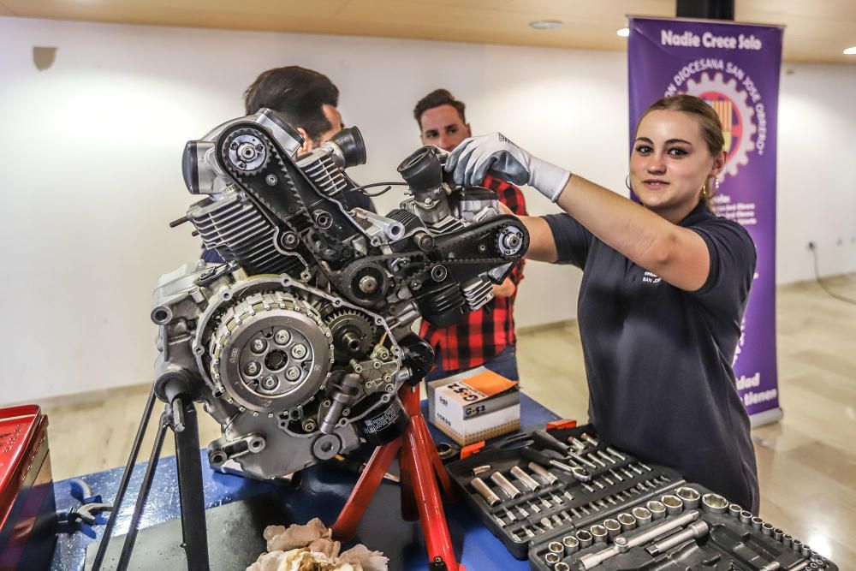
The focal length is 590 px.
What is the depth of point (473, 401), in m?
1.613
